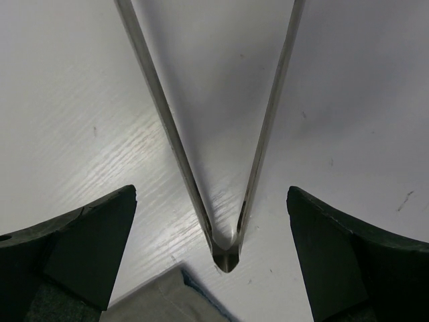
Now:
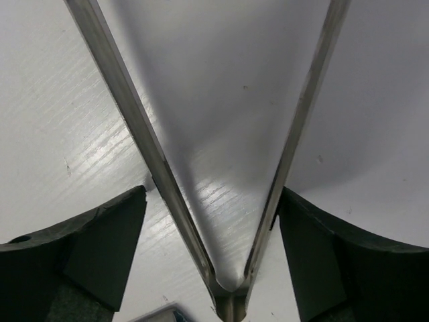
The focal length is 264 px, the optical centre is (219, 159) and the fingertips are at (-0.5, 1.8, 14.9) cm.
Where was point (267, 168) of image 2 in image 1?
[256, 128]
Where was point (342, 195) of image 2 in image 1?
[323, 148]
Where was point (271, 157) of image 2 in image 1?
[259, 119]
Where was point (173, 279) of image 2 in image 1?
[181, 237]
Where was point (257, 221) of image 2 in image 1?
[246, 179]
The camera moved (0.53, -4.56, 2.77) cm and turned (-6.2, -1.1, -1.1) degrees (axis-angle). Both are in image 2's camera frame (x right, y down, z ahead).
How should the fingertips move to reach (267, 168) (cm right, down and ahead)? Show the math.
Same point in image 1: (256, 128)
Lens distortion: small
Corrected for the turn = (256, 128) rotated by (6.2, 1.1, 1.1) degrees = (263, 99)
Parallax in y = 99 - 168 = -69 px
Pixels from centre = 99 - 159 = -60 px
Depth = (focal length · move down - pixels from centre · move ahead) / parallax = (264 · (-4.56) - (-60) · 2.77) / (-69) = (-1203.84 - (-166.2)) / (-69) = -1037.64 / (-69) = 15.0 cm
Right of the camera = (x - centre x) · depth / focal length = (267 - 219) · 15.0 / 264 = 2.7 cm
Down from the camera = (y - centre y) · depth / focal length = (168 - 159) · 15.0 / 264 = 0.5 cm
From the fingertips = (right, down, depth) - fingertips = (2.7, 0.5, 15.0) - (-0.5, 1.8, 14.9) = (3.2, -1.3, 0.1) cm
Between the fingers? maybe
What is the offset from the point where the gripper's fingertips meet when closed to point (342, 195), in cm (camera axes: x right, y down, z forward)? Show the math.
Same point in image 1: (323, 148)
Lens distortion: small
Corrected for the turn = (323, 148) rotated by (6.2, 1.1, 1.1) degrees = (330, 121)
Parallax in y = 121 - 195 = -74 px
Pixels from centre = 121 - 159 = -38 px
Depth = (focal length · move down - pixels from centre · move ahead) / parallax = (264 · (-4.56) - (-38) · 2.77) / (-74) = (-1203.84 - (-105.26)) / (-74) = -1098.58 / (-74) = 14.8 cm
Right of the camera = (x - centre x) · depth / focal length = (342 - 219) · 14.8 / 264 = 6.9 cm
Down from the camera = (y - centre y) · depth / focal length = (195 - 159) · 14.8 / 264 = 2.0 cm
From the fingertips = (right, down, depth) - fingertips = (6.9, 2.0, 14.8) - (-0.5, 1.8, 14.9) = (7.4, 0.2, -0.1) cm
Between the fingers? no
